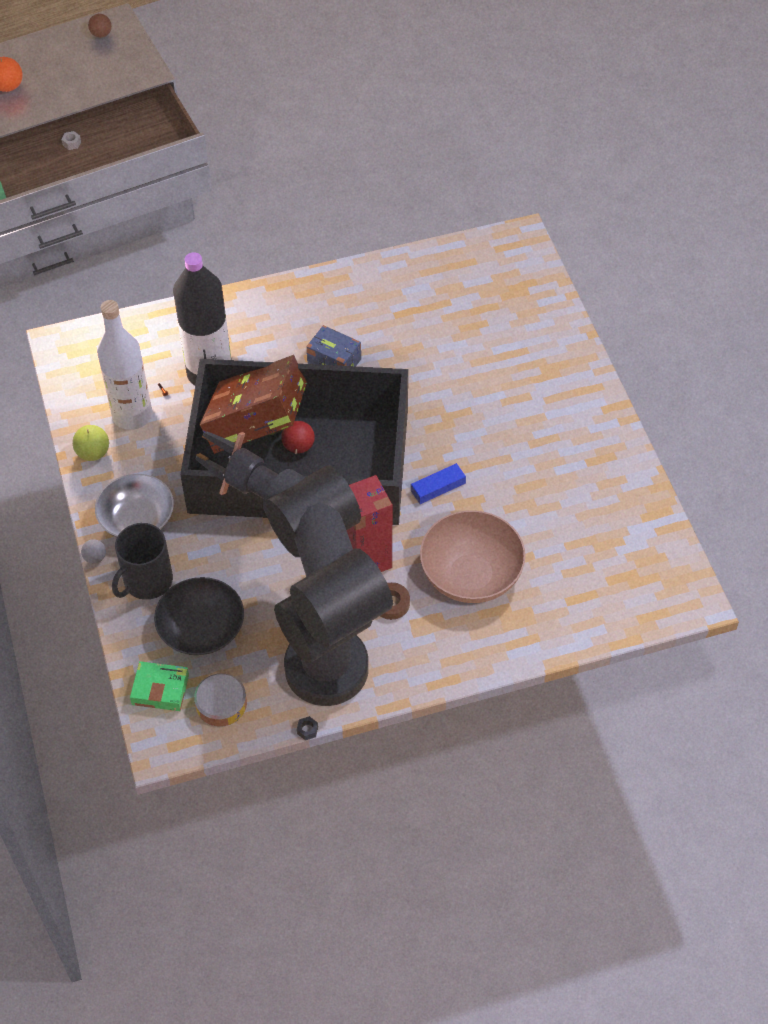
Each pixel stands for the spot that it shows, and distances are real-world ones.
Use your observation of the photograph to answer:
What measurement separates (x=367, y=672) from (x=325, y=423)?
540 mm

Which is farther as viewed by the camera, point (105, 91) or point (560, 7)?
point (560, 7)

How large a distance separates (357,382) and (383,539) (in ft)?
1.16

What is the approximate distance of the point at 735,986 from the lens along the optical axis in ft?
10.68

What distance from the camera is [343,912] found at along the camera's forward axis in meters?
3.34

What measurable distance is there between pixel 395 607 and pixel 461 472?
11.97 inches

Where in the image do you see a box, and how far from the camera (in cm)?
(255, 402), 288.1 cm

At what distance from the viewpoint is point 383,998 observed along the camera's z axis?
10.651 feet

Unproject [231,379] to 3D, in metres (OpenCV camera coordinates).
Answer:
(-0.278, -0.241, 3.058)

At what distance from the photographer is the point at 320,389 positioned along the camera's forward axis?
3084 mm

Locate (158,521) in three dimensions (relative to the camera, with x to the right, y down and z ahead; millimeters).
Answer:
(-401, 17, 2988)

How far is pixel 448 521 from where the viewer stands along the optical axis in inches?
115.50

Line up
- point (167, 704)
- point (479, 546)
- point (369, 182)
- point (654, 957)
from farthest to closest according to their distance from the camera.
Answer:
point (369, 182) > point (654, 957) > point (479, 546) > point (167, 704)

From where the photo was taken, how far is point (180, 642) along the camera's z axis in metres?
2.85

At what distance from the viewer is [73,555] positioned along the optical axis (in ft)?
12.55

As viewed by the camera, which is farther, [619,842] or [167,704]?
[619,842]

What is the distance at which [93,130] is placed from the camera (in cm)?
405.6

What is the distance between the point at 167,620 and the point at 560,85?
2.45 m
